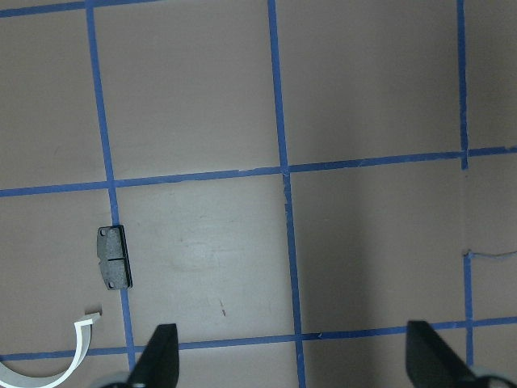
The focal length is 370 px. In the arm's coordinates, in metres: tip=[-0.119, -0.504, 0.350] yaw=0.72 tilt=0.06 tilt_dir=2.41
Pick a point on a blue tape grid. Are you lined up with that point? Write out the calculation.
Blue tape grid: at (284, 169)
Where the gripper would land: (273, 223)
Gap right in the picture ≈ 0.016 m
Gap up in the picture ≈ 0.074 m
Picture right, in the arm's axes = (cos(yaw), sin(yaw)) = (cos(0.72), sin(0.72)) = (0.752, 0.659)
Picture up, in the arm's axes = (-sin(yaw), cos(yaw)) = (-0.659, 0.752)
Move = gap right * picture right + gap up * picture up = 0.016 * (0.752, 0.659) + 0.074 * (-0.659, 0.752) = (-0.037, 0.066) m
Target = tip + move = (-0.119, -0.504) + (-0.037, 0.066) = (-0.156, -0.438) m
Length of the move = sqrt((-0.037)^2 + 0.066^2) = 0.076 m
Lined up (within 0.02 m)? 0.076 >= 0.02, so no
